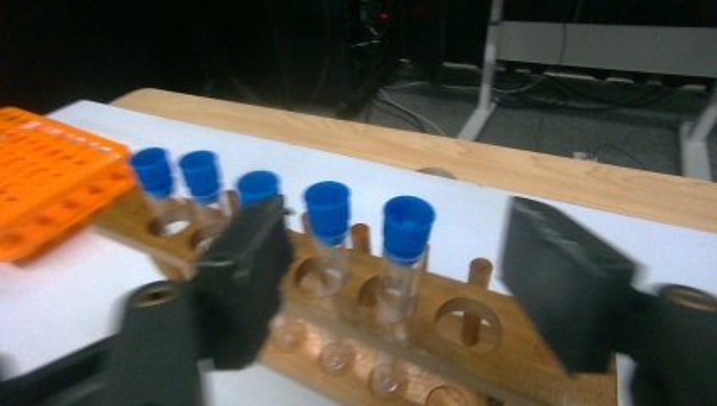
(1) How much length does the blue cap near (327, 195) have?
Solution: 22mm.
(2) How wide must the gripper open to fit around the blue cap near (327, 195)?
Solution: 14mm.
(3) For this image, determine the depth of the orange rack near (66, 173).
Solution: 305mm.
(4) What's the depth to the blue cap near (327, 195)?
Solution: 128mm.
